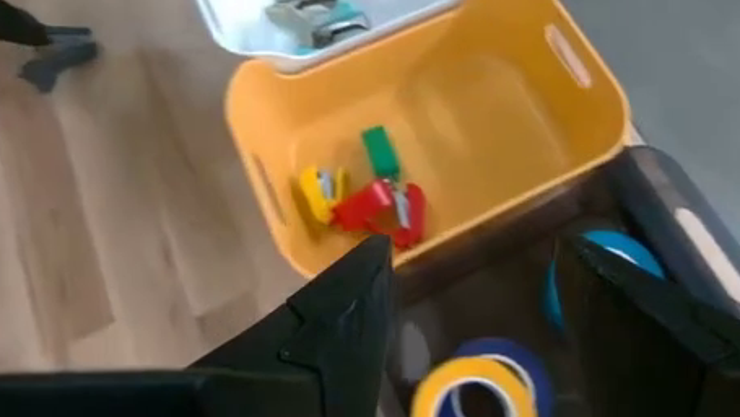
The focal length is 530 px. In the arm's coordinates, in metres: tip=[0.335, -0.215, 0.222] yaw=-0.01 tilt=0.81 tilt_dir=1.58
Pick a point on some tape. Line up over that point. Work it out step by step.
Tape: pixel (470, 368)
Going straight down, the gripper lands at: (455, 352)
Gap right in the image ≈ 0.007 m
Gap up in the image ≈ -0.010 m
Image right, in the arm's axes = (cos(yaw), sin(yaw)) = (cos(-0.01), sin(-0.01)) = (1.000, -0.010)
Image up, in the arm's axes = (-sin(yaw), cos(yaw)) = (0.010, 1.000)
Move = gap right * image right + gap up * image up = 0.007 * (1.000, -0.010) + (-0.010) * (0.010, 1.000) = (0.007, -0.010) m
New position = tip + move = (0.335, -0.215) + (0.007, -0.010) = (0.342, -0.225) m
Length of the move = sqrt(0.007^2 + (-0.010)^2) = 0.012 m
Lined up before moving (within 0.02 m)? 0.012 < 0.02, so yes
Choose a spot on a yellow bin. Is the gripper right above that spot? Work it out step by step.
Yellow bin: pixel (488, 88)
Going straight down, the gripper lands at: (455, 352)
Gap right in the image ≈ 0.027 m
Gap up in the image ≈ 0.181 m
Image right, in the arm's axes = (cos(yaw), sin(yaw)) = (cos(-0.01), sin(-0.01)) = (1.000, -0.010)
Image up, in the arm's axes = (-sin(yaw), cos(yaw)) = (0.010, 1.000)
Move = gap right * image right + gap up * image up = 0.027 * (1.000, -0.010) + 0.181 * (0.010, 1.000) = (0.029, 0.181) m
New position = tip + move = (0.335, -0.215) + (0.029, 0.181) = (0.364, -0.034) m
Length of the move = sqrt(0.029^2 + 0.181^2) = 0.183 m
Lined up (within 0.02 m)? 0.183 >= 0.02, so no
